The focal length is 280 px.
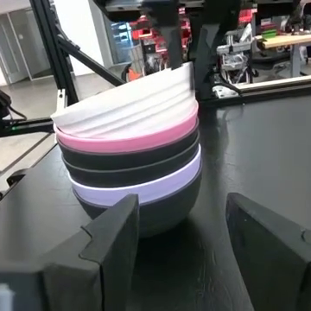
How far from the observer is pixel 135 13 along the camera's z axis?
29.7 centimetres

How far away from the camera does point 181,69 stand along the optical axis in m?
0.224

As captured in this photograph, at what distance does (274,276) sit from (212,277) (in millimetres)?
213

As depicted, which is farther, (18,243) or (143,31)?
(143,31)

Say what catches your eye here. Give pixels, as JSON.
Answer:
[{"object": "white bowl", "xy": [124, 108]}, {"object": "pink bowl", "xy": [128, 141]}, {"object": "lavender bowl", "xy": [137, 186]}]

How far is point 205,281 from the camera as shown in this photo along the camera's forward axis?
0.263 metres

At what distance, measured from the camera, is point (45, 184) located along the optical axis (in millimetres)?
511

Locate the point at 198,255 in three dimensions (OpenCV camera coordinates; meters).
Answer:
(0.046, 0.105, 0.292)

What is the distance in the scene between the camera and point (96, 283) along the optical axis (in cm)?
5.5

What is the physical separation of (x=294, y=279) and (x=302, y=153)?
420 millimetres

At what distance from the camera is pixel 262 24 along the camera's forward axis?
279.0 cm

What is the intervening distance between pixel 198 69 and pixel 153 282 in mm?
209

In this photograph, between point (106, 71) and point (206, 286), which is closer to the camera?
point (206, 286)

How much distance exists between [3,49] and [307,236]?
598.5 cm

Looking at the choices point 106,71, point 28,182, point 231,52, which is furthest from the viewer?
point 231,52

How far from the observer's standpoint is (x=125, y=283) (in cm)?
8.1

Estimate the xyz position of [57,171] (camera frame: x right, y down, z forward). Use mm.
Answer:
(-194, 32, 553)

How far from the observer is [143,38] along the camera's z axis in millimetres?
2262
